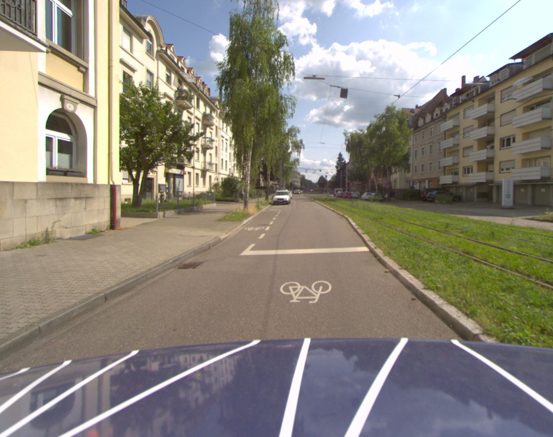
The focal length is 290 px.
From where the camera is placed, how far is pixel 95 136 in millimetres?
9633

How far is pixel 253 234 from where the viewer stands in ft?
37.2

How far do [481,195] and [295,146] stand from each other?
26.2 m

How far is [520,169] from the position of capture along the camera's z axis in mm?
26944

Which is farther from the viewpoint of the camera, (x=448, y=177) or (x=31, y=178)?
(x=448, y=177)

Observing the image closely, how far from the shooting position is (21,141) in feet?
23.8

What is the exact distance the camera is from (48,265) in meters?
6.52

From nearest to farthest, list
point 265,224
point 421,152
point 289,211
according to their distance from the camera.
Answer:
point 265,224 < point 289,211 < point 421,152

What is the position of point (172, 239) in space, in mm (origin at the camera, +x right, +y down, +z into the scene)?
(-3287, 645, 9844)

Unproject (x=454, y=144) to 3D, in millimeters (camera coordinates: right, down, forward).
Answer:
(26834, -10962, 39428)

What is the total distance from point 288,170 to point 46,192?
64.6 meters

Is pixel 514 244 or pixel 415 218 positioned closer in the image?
pixel 514 244

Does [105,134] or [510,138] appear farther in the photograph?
[510,138]

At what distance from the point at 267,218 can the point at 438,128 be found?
4287 centimetres

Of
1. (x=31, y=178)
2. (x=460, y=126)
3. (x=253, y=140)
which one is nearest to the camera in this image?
(x=31, y=178)

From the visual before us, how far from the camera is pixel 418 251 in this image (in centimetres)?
689

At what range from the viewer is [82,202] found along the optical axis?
30.2 feet

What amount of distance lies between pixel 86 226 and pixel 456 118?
46.4 meters

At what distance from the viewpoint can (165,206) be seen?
730 inches

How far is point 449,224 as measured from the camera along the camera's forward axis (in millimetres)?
12696

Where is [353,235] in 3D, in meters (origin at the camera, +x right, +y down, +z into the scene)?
(2.70, 0.58, 9.65)

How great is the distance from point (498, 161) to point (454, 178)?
27.5 feet

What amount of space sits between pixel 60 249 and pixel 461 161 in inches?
1825
